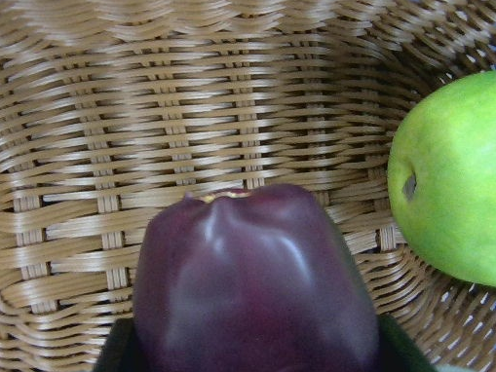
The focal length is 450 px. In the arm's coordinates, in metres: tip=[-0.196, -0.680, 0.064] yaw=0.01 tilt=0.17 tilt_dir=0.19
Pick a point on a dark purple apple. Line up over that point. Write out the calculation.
Dark purple apple: pixel (254, 297)
Going straight down, the gripper lands at: (251, 333)
Offset right in the picture ≈ -0.004 m
Offset up in the picture ≈ 0.021 m
Picture right, in the arm's axes = (cos(yaw), sin(yaw)) = (cos(0.01), sin(0.01)) = (1.000, 0.010)
Picture up, in the arm's axes = (-sin(yaw), cos(yaw)) = (-0.010, 1.000)
Move = offset right × picture right + offset up × picture up = -0.004 × (1.000, 0.010) + 0.021 × (-0.010, 1.000) = (-0.004, 0.021) m
Goal = tip + move = (-0.196, -0.680) + (-0.004, 0.021) = (-0.200, -0.659) m
Length of the move = √((-0.004)² + 0.021²) = 0.021 m
Lined up before the move (within 0.02 m)? 0.021 ≥ 0.02, so no
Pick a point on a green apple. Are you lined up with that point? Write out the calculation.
Green apple: pixel (465, 180)
Going straight down, the gripper lands at: (251, 333)
Offset right in the picture ≈ 0.073 m
Offset up in the picture ≈ 0.052 m
Picture right, in the arm's axes = (cos(yaw), sin(yaw)) = (cos(0.01), sin(0.01)) = (1.000, 0.010)
Picture up, in the arm's axes = (-sin(yaw), cos(yaw)) = (-0.010, 1.000)
Move = offset right × picture right + offset up × picture up = 0.073 × (1.000, 0.010) + 0.052 × (-0.010, 1.000) = (0.072, 0.053) m
Goal = tip + move = (-0.196, -0.680) + (0.072, 0.053) = (-0.124, -0.627) m
Length of the move = √(0.072² + 0.053²) = 0.089 m
Lined up (within 0.02 m)? 0.089 ≥ 0.02, so no
